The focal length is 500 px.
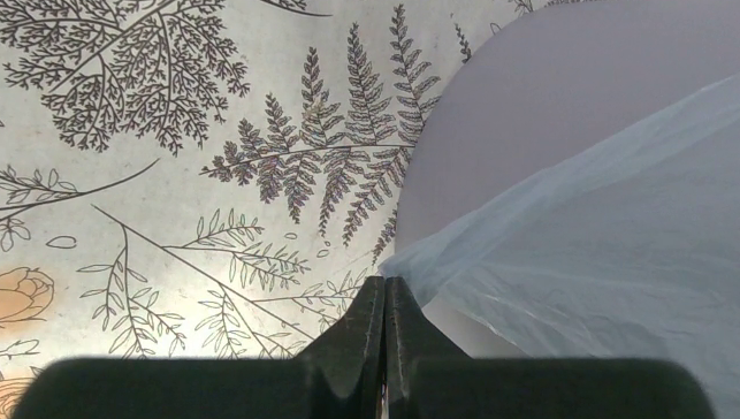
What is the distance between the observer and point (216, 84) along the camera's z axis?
0.153m

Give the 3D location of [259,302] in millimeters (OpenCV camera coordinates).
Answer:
(-41, 35, 187)

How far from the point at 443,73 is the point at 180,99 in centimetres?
10.1

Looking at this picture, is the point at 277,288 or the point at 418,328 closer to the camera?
the point at 418,328

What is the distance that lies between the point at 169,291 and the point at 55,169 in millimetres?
51

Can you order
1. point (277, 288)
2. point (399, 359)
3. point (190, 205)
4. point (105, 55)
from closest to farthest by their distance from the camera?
point (399, 359), point (105, 55), point (190, 205), point (277, 288)

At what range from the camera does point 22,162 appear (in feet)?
0.438

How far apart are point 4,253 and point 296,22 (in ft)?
0.351

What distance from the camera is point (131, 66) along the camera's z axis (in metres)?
0.139

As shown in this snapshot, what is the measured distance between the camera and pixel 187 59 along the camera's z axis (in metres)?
0.146

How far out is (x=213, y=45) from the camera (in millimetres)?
149

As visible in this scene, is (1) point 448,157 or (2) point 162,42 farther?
(1) point 448,157

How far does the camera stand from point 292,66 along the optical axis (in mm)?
164

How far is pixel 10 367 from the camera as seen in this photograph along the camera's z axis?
14.9 centimetres

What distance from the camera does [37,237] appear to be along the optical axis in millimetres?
141

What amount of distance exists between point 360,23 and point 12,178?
0.371 ft

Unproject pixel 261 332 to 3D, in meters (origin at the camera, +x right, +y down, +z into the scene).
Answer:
(-0.041, 0.047, 0.192)
